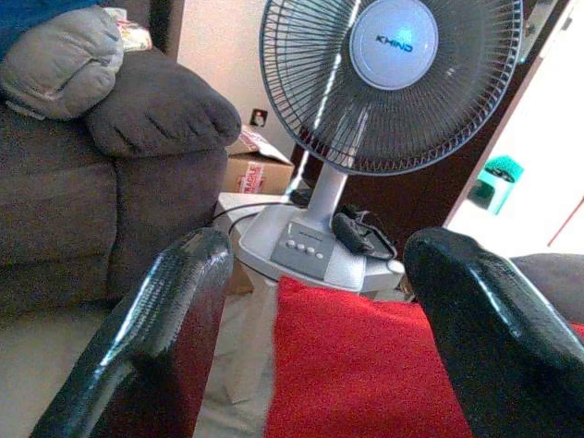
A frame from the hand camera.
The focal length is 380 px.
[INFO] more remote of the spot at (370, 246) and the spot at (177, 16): the spot at (177, 16)
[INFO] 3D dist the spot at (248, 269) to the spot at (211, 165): 9.8 inches
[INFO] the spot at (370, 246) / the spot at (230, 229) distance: 11.5 inches
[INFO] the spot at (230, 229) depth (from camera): 31.2 inches
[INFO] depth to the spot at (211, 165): 31.3 inches
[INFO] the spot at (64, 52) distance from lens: 25.4 inches
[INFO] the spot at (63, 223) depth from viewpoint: 26.1 inches
